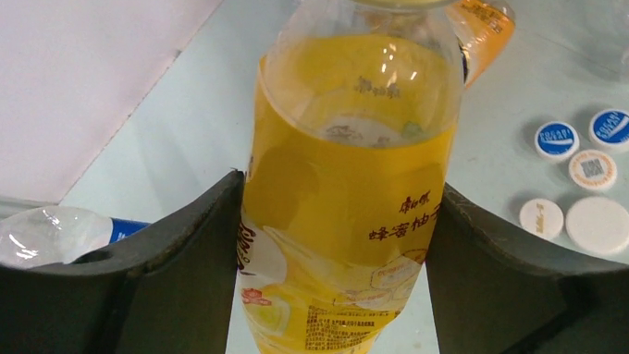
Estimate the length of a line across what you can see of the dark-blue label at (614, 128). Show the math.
Actual size ≈ 2.3 cm
Edges: (614, 111), (614, 143)
Size in the image = 143 - 111 = 32 px
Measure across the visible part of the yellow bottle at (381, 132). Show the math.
Actual size ≈ 5.0 cm
Edges: (255, 111), (450, 144)
Size in the image = √((450 - 255)² + (144 - 111)²) = 198 px
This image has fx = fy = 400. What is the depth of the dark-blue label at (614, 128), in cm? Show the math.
Depth = focal length · actual size / size in the image = 400 · 2.3 / 32 = 28.7 cm
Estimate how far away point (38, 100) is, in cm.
58.5
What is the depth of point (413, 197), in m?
0.102
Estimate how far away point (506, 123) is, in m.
0.330
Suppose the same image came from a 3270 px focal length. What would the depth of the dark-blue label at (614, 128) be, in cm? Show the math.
Depth = focal length · actual size / size in the image = 3270 · 2.3 / 32 = 235.0 cm
